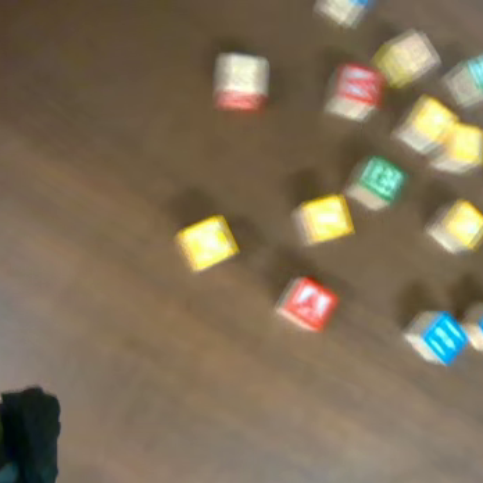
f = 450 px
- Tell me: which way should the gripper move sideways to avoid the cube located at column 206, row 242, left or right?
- Right
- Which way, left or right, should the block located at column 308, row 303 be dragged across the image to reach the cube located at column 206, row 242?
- Left
